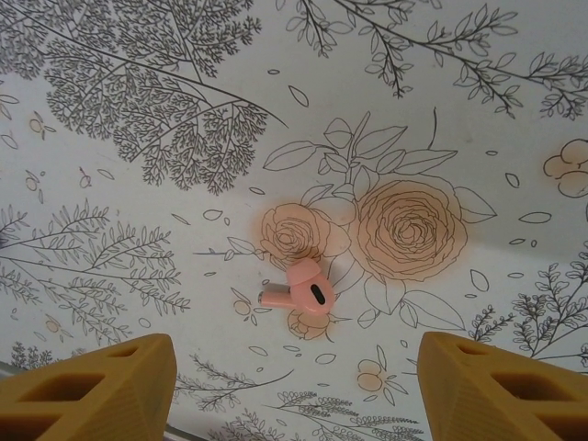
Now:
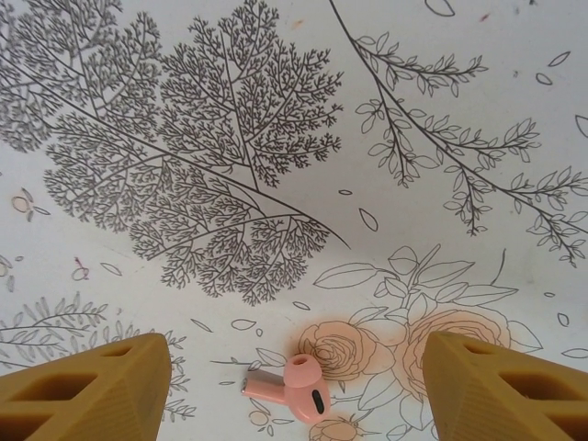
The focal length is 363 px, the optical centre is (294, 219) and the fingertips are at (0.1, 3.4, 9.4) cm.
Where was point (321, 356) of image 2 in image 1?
[283, 241]
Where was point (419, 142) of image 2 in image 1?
[330, 9]
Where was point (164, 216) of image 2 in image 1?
[135, 119]
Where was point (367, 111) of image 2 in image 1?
out of view
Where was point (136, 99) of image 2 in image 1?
[97, 16]
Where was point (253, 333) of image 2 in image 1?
[222, 223]
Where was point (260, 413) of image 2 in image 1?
[242, 303]
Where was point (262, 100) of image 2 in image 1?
out of view
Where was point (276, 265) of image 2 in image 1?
[228, 152]
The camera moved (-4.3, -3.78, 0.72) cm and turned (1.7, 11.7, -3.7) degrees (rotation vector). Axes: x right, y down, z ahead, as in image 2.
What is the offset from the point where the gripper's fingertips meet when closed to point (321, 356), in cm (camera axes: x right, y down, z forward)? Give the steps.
Match in image 1: (283, 241)
Lens distortion: small
With the camera's turn undone = (283, 241) rotated by (-1.7, -11.7, 3.7) degrees = (205, 249)
Shift in x = 205 − 321 = -116 px
Pixels from centre = 205 − 294 = -89 px
Depth = (focal length × move right − pixels from centre × move ahead) ÷ shift = (363 × (-4.3) − (-89) × 0.72) ÷ (-116) = (-1560.9 − (-64.08)) ÷ (-116) = -1496.82 ÷ (-116) = 12.9 cm
Right of the camera = (x − centre x) × depth ÷ focal length = (321 − 294) × 12.9 ÷ 363 = 1.0 cm
Down from the camera = (y − centre y) × depth ÷ focal length = (356 − 219) × 12.9 ÷ 363 = 4.9 cm
From the fingertips = (right, down, depth) − fingertips = (1.0, 4.9, 12.9) − (0.1, 3.4, 9.4) = (0.9, 1.5, 3.5) cm
Between the fingers? no
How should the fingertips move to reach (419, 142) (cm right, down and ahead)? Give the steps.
Match in image 1: (330, 9)
Lens distortion: small
With the camera's turn undone = (330, 9) rotated by (-1.7, -11.7, 3.7) degrees = (269, 24)
Shift in x = 269 − 419 = -150 px
Pixels from centre = 269 − 294 = -25 px
Depth = (focal length × move right − pixels from centre × move ahead) ÷ shift = (363 × (-4.3) − (-25) × 0.72) ÷ (-150) = (-1560.9 − (-18)) ÷ (-150) = -1542.9 ÷ (-150) = 10.3 cm
Right of the camera = (x − centre x) × depth ÷ focal length = (419 − 294) × 10.3 ÷ 363 = 3.5 cm
Down from the camera = (y − centre y) × depth ÷ focal length = (142 − 219) × 10.3 ÷ 363 = -2.2 cm
From the fingertips = (right, down, depth) − fingertips = (3.5, -2.2, 10.3) − (0.1, 3.4, 9.4) = (3.4, -5.6, 0.9) cm
Between the fingers? no
